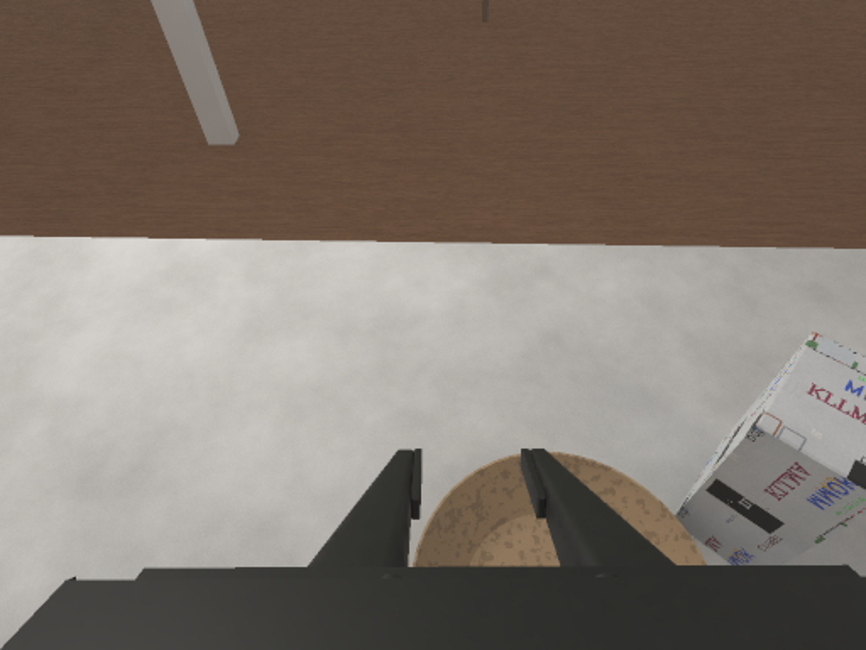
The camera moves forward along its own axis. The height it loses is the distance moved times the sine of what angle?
Around 50 deg

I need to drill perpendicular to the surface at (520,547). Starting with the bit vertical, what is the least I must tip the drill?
Around 0 deg

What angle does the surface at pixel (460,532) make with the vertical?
Around 46 deg

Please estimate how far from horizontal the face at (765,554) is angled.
Around 90 deg

